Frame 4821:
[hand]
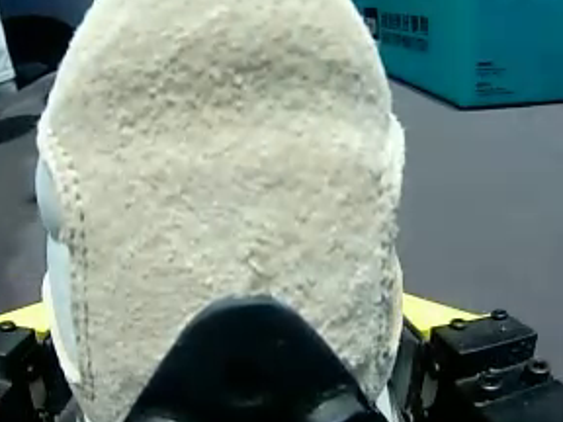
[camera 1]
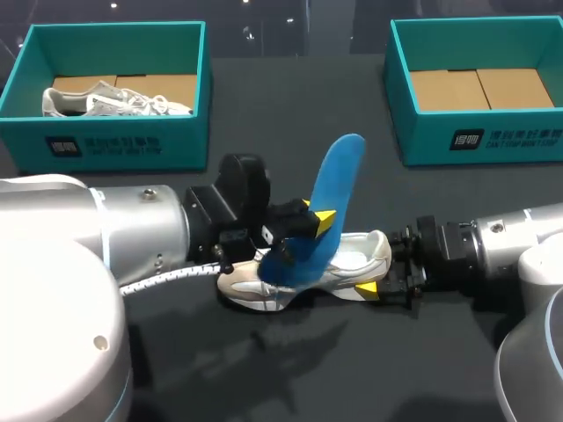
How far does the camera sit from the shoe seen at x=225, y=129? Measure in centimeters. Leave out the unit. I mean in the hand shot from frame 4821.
6.6

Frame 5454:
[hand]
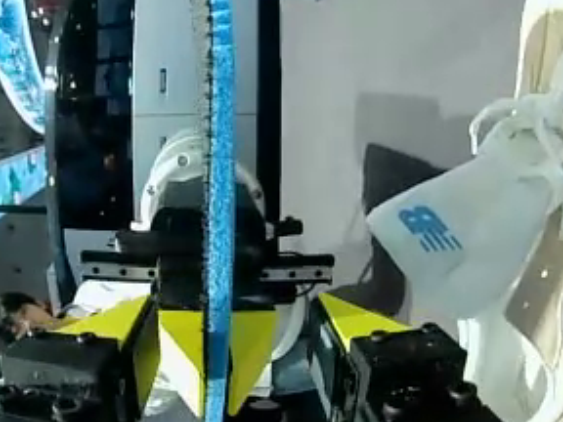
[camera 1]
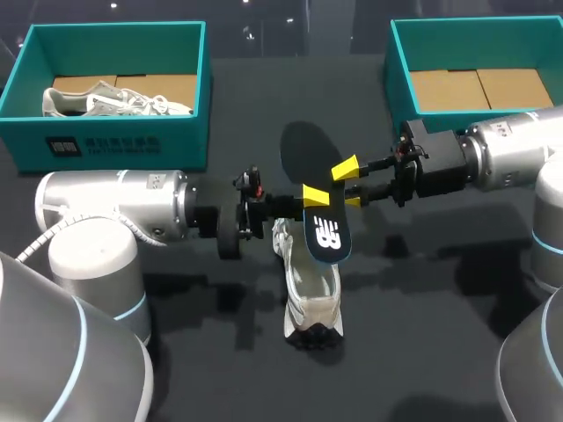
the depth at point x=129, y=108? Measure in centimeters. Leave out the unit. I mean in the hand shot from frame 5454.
245.3

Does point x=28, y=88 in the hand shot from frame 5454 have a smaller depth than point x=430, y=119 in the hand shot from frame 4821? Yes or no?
No.

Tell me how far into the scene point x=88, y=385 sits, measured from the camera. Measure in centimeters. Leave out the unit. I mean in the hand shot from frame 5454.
7.7

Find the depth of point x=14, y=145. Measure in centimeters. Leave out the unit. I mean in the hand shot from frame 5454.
569.9

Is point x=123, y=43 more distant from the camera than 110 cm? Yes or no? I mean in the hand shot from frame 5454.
Yes.

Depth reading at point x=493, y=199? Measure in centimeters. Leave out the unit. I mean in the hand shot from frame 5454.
15.6

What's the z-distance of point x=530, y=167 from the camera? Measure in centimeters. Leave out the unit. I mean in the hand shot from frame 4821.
27.2

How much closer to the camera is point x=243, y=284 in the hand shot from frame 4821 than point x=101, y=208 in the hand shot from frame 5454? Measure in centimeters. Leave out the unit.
252.0

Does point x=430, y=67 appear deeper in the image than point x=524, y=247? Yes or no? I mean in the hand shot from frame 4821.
Yes.

